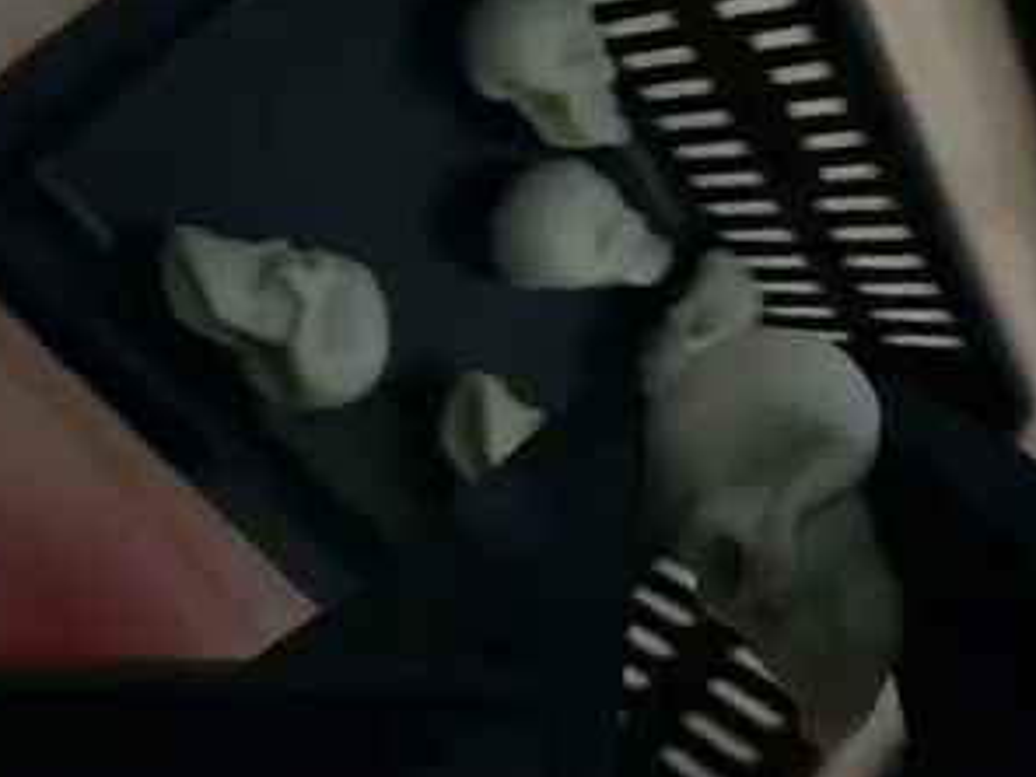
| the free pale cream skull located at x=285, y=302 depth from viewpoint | 15.4 centimetres. |
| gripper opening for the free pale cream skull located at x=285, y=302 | 3.0 centimetres. |
